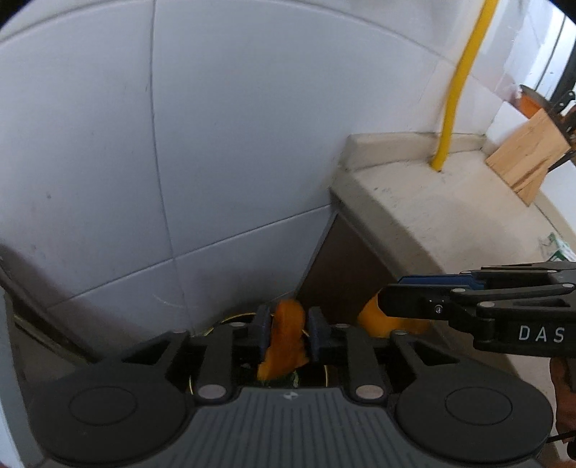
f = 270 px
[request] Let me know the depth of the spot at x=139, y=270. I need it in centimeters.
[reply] Depth: 25.5 cm.
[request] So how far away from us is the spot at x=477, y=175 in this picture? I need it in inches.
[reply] The depth is 17.0 in.
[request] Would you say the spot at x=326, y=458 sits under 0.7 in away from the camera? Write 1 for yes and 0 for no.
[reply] 0
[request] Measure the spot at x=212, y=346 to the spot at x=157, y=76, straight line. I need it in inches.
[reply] I get 6.3 in.
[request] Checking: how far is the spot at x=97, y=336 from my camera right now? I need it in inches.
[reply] 11.1 in from the camera.
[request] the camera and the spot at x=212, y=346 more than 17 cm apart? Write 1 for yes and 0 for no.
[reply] 0
